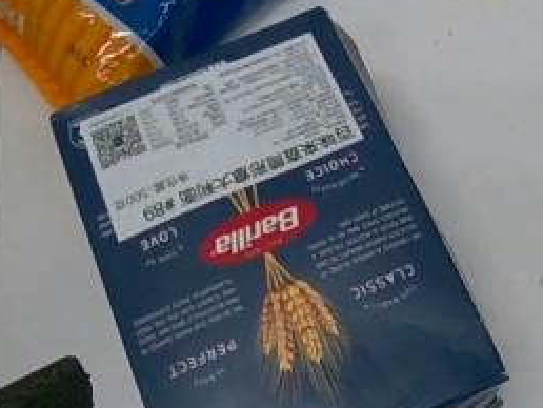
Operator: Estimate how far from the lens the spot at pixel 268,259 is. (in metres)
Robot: 0.336
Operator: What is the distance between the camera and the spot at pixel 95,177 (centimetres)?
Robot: 36.9
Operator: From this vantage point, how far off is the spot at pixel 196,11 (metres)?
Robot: 0.449
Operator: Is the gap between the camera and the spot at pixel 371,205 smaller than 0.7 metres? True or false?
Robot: True
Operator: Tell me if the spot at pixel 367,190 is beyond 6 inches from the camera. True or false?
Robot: True
